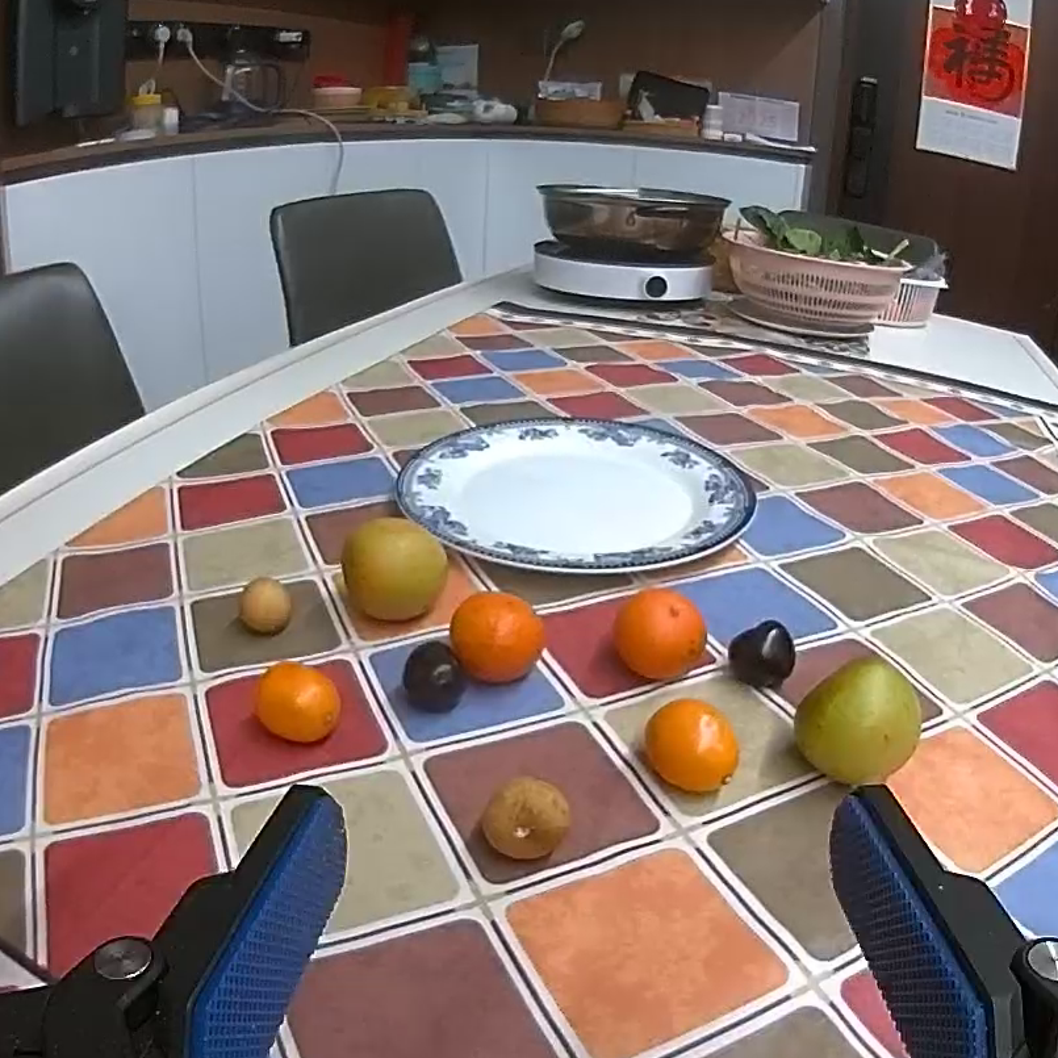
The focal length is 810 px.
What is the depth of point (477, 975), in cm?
22.1
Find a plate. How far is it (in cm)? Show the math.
Position in the image: (535, 490)
Endpoints: (397, 484), (752, 507)
Span in the image = √((752 − 397)² + (507 − 484)²) = 356 px
Actual span ≈ 21.6 cm
Distance = focal length × actual span ÷ span in the image = 810 × 21.6 ÷ 356 = 49.1 cm
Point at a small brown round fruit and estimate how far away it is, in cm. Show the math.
Position in the image: (527, 816)
Endpoints: (490, 801), (563, 838)
Span in the image = √((563 − 490)² + (838 − 801)²) = 82 px
Actual span ≈ 2.7 cm
Distance = focal length × actual span ÷ span in the image = 810 × 2.7 ÷ 82 = 26.7 cm
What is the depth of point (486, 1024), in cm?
20.7
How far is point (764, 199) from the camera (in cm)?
195.4
